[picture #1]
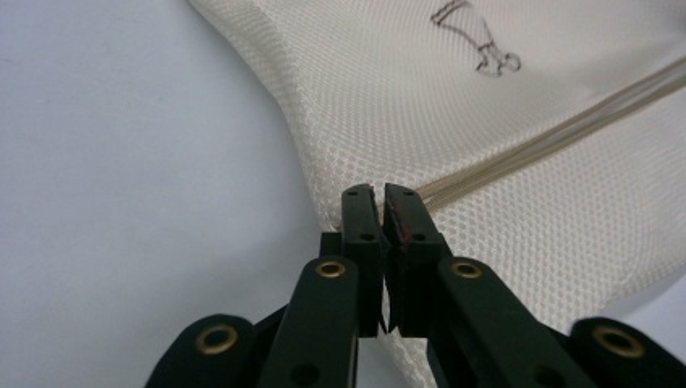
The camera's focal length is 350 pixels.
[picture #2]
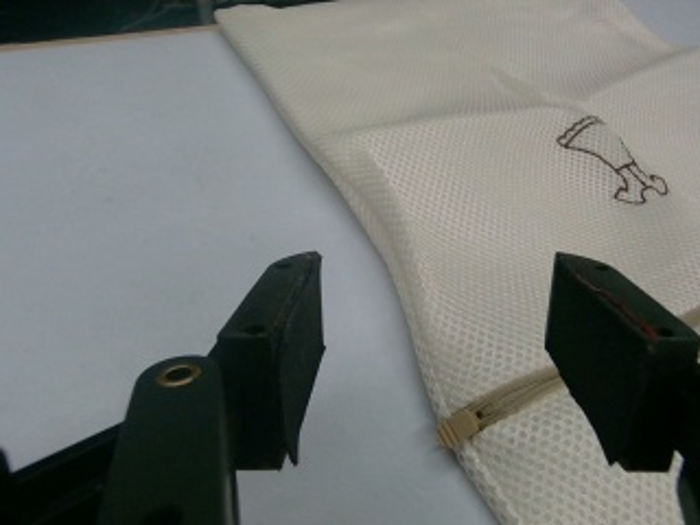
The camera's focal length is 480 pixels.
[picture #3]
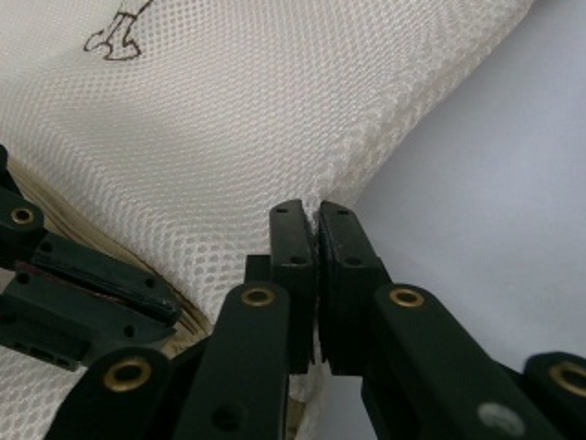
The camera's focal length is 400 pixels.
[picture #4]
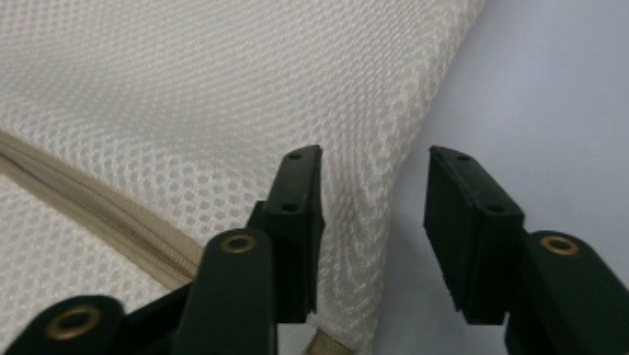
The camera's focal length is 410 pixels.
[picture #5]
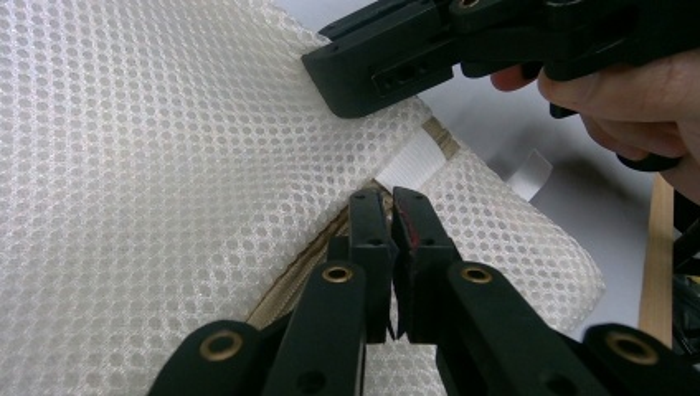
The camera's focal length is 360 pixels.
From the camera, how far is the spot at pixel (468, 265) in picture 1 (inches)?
The depth is 2.9 inches.
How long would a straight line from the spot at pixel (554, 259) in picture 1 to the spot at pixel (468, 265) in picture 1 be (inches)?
Around 5.0 inches.
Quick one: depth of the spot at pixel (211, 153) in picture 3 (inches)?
About 6.4 inches.
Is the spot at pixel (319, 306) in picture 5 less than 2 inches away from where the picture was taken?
Nope.
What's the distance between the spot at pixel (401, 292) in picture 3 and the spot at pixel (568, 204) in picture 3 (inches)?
~3.8 inches
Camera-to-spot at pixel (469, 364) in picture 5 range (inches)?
2.7 inches from the camera.
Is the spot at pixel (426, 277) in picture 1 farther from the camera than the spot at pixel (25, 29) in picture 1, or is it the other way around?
The spot at pixel (25, 29) in picture 1 is farther.
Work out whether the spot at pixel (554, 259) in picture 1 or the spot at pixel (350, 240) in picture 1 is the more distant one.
Farther: the spot at pixel (554, 259) in picture 1
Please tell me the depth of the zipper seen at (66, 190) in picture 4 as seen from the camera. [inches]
Approximately 4.7 inches.
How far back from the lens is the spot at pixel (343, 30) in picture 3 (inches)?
It's about 7.1 inches away.
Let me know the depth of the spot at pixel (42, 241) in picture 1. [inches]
Close to 5.5 inches.
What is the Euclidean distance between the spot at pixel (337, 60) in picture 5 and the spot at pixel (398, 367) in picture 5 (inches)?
Around 3.5 inches, point to point.
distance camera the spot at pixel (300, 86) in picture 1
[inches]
It's roughly 7.2 inches from the lens.
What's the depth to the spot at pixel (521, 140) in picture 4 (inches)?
It's roughly 5.0 inches from the lens.
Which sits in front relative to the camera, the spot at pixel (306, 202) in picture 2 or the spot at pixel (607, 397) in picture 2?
That would be the spot at pixel (607, 397) in picture 2.
